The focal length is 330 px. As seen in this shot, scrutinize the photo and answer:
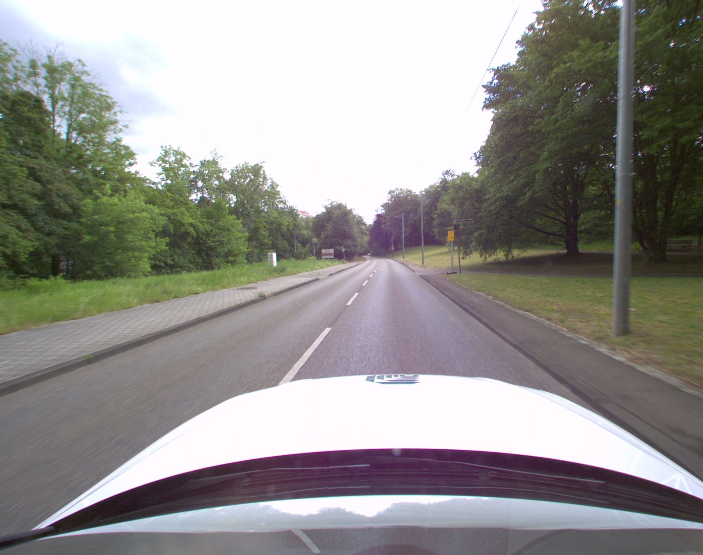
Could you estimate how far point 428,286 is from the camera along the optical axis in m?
14.6

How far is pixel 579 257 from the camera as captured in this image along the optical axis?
20765 mm

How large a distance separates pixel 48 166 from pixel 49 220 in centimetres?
338

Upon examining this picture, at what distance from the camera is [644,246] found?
44.3 feet

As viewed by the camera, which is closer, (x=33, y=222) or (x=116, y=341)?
(x=116, y=341)

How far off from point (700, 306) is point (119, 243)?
3032 cm

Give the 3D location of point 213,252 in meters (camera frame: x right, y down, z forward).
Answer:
(-16.28, -3.09, 41.37)

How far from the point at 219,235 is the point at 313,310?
38.4 m

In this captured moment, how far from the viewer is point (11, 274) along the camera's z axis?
19711 millimetres

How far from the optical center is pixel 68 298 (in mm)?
11944

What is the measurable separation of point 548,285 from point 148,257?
84.8 feet

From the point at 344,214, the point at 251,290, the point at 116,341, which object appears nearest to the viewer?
the point at 116,341

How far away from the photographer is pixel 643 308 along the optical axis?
5.57 metres

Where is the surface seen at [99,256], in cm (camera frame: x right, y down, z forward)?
(-1624, -151, 2331)

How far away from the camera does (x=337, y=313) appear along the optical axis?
8755 mm

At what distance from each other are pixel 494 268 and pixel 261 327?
1917 centimetres

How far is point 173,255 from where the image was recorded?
121ft

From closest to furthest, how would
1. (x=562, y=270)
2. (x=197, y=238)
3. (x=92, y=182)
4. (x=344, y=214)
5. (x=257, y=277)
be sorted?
1. (x=562, y=270)
2. (x=257, y=277)
3. (x=92, y=182)
4. (x=197, y=238)
5. (x=344, y=214)

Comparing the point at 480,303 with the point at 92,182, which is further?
the point at 92,182

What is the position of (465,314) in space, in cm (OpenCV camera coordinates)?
(281, 88, 775)

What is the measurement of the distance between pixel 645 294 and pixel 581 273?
955 centimetres

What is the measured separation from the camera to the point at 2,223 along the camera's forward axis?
17273mm
